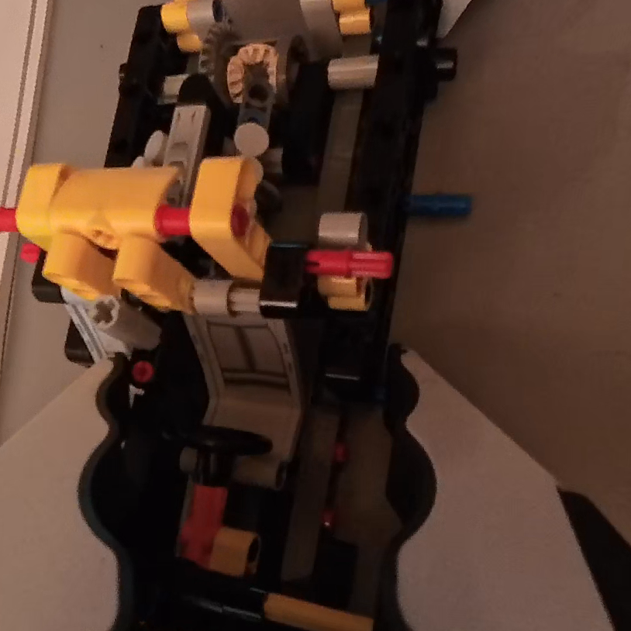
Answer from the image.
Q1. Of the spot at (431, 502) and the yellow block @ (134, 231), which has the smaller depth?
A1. the spot at (431, 502)

